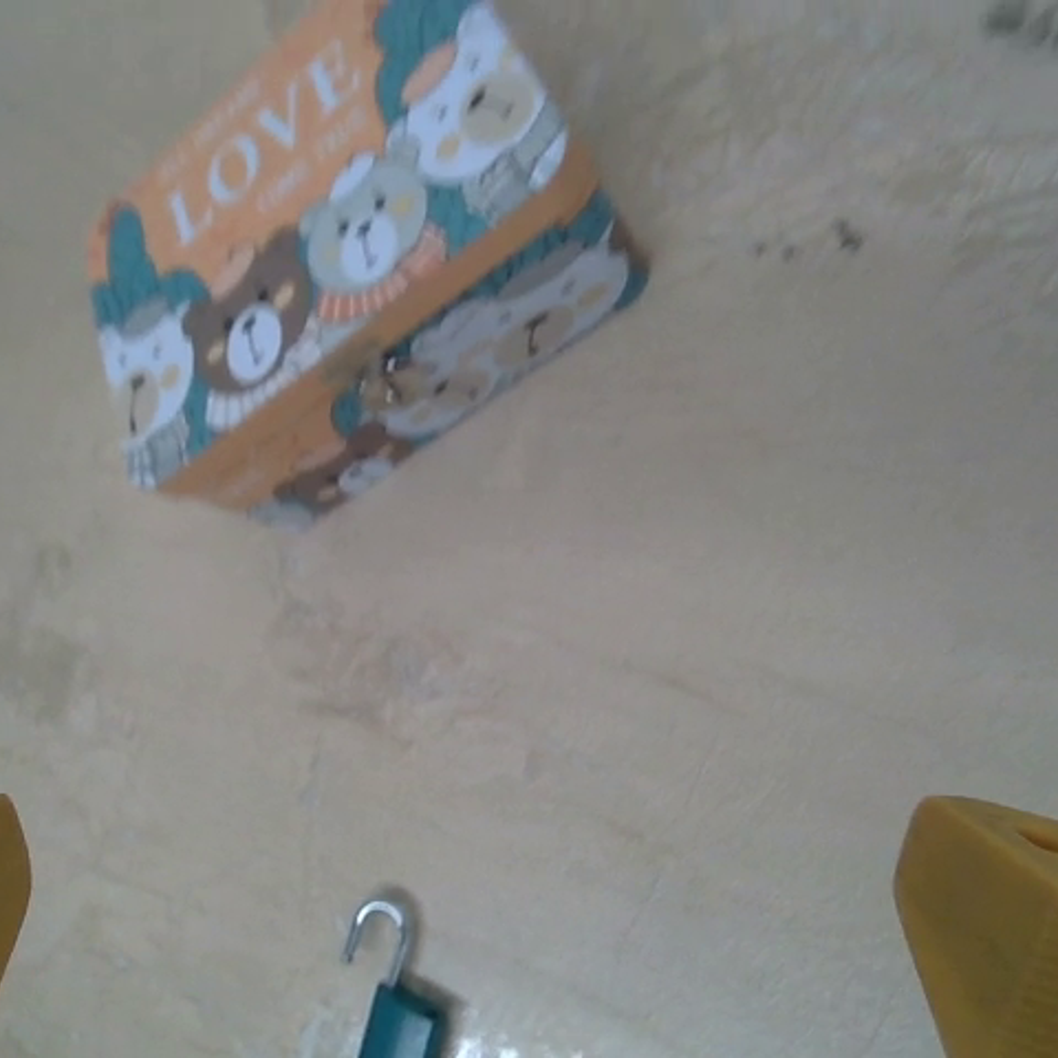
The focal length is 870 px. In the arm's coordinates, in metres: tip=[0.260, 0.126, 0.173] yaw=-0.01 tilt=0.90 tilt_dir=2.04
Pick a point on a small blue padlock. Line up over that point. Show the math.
Small blue padlock: pixel (406, 1026)
Spot straight below the gripper: (770, 812)
Offset right in the image ≈ -0.109 m
Offset up in the image ≈ -0.062 m
Image right, in the arm's axes = (cos(yaw), sin(yaw)) = (cos(-0.01), sin(-0.01)) = (1.000, -0.010)
Image up, in the arm's axes = (-sin(yaw), cos(yaw)) = (0.010, 1.000)
Move = offset right × image right + offset up × image up = -0.109 × (1.000, -0.010) + (-0.062) × (0.010, 1.000) = (-0.110, -0.061) m
Goal = tip + move = (0.260, 0.126) + (-0.110, -0.061) = (0.150, 0.065) m
Length of the move = √((-0.110)² + (-0.061)²) = 0.126 m
Lined up before the move (within 0.02 m)? 0.126 ≥ 0.02, so no
